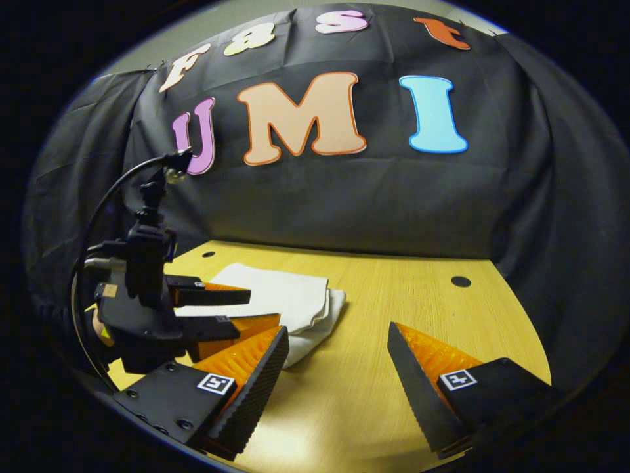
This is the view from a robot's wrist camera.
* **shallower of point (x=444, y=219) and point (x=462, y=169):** point (x=462, y=169)
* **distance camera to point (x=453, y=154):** 410 millimetres
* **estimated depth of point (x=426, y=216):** 509 millimetres
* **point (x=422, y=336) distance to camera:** 109 millimetres
